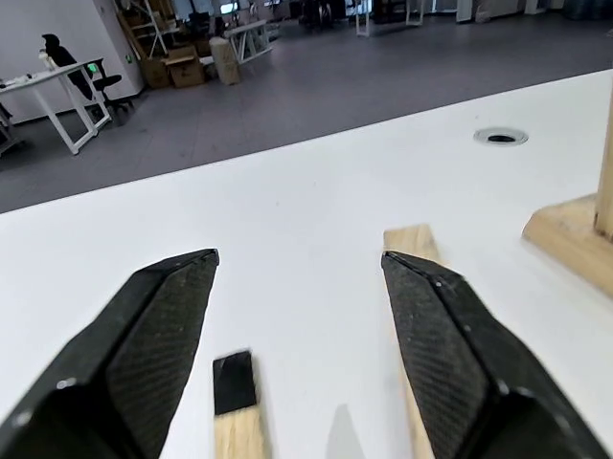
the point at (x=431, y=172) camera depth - 321mm
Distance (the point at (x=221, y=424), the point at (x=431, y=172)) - 303mm
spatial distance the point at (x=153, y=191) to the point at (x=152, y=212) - 53mm
